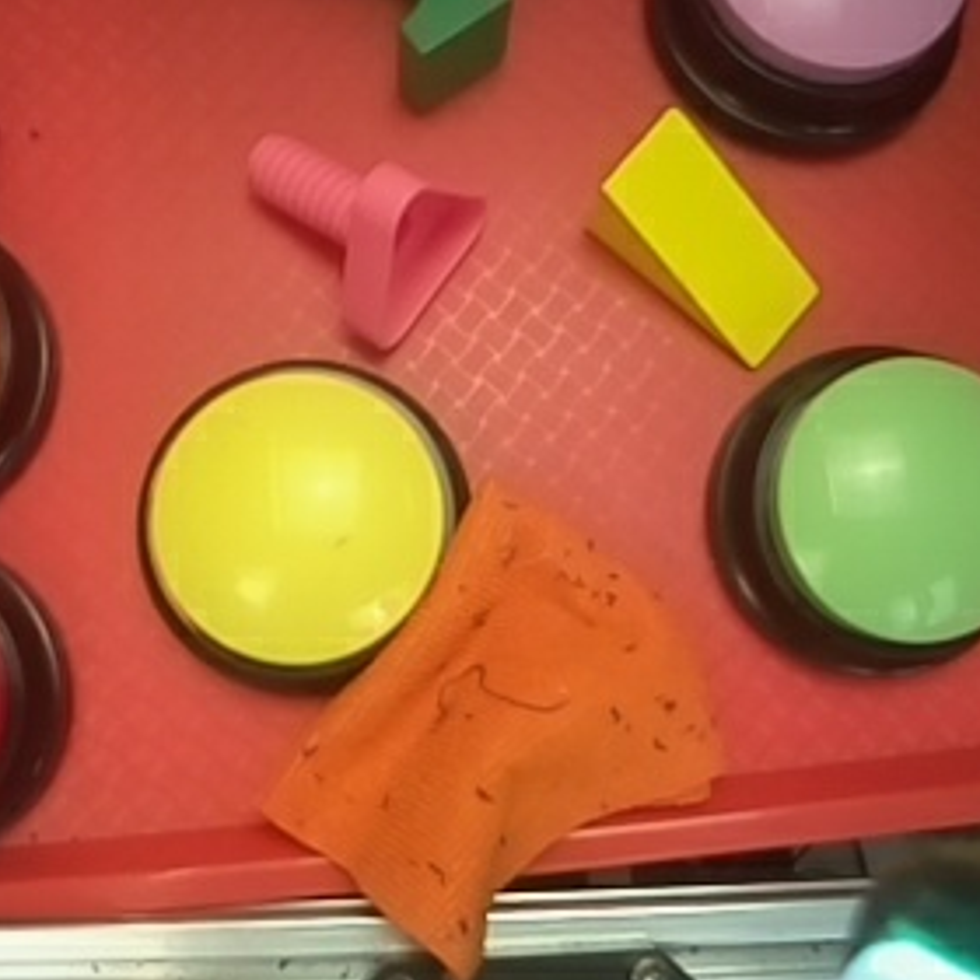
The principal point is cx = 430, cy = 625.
### Along the camera axes (x right, y down, z forward), how far is the bolt from the camera in each direction? Give signed values in centimeters.
(-1.4, -9.3, 27.2)

### Using the camera axes x right, y down, z forward, what are the x, y, z coordinates of the yellow wedge in centimeters?
(7.2, -10.1, 29.9)

